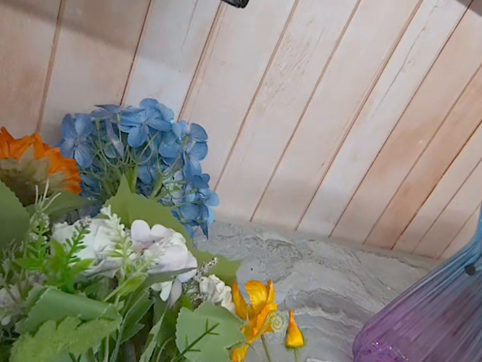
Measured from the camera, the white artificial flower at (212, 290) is 0.345 m away.
